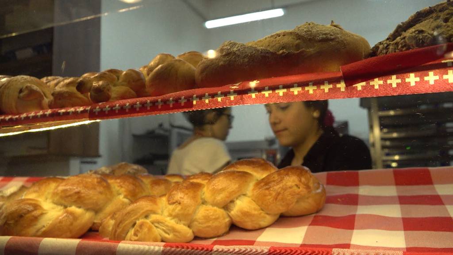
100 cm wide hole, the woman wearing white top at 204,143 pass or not yes
